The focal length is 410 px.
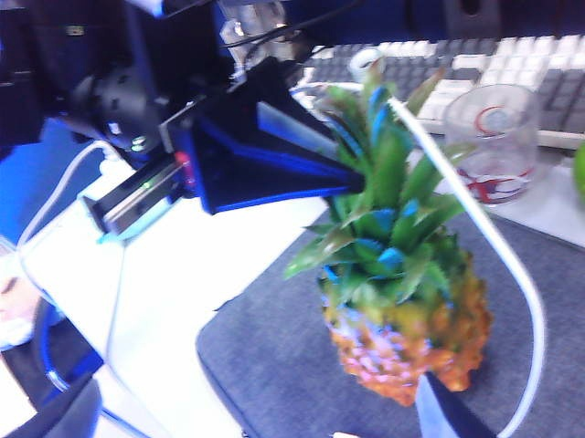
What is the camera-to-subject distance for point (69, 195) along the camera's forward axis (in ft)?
2.420

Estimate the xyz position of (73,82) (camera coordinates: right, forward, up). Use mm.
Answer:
(-123, 230, 74)

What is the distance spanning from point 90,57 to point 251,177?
11.0 centimetres

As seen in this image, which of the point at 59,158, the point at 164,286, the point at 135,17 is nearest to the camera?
the point at 135,17

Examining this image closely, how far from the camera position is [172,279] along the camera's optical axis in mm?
514

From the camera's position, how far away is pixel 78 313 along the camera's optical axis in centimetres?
53.8

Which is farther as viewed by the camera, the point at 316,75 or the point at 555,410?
the point at 316,75

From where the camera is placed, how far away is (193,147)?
0.628 feet

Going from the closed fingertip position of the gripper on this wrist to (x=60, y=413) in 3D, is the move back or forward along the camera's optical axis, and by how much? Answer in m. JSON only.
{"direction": "back", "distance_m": 0.018}

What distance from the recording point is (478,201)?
1.363 ft

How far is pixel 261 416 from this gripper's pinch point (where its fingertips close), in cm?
26.5

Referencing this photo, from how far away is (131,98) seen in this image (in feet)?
0.697

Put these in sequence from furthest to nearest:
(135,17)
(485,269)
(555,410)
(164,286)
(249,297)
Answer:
1. (164,286)
2. (249,297)
3. (485,269)
4. (555,410)
5. (135,17)

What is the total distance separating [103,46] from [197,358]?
0.925 ft

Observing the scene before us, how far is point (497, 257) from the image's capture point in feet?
1.155

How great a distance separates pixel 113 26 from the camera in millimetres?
224

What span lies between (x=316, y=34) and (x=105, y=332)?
558 millimetres

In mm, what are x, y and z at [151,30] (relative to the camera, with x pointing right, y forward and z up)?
(-62, 176, 79)

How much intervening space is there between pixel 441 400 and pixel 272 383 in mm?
285

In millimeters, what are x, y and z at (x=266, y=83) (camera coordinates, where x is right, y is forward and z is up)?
(-17, 224, 72)

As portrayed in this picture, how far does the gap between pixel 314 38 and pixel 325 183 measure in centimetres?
58.3

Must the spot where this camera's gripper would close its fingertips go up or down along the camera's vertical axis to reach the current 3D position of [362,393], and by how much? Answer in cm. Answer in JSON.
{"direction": "down", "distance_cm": 9.7}

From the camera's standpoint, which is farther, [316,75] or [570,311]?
[316,75]

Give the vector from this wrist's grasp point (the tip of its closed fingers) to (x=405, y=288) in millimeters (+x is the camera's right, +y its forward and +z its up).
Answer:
(63, 112, 1)

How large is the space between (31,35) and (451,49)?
1.540 ft

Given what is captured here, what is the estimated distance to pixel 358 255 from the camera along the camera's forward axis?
0.218 meters

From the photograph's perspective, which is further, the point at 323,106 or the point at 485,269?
the point at 485,269
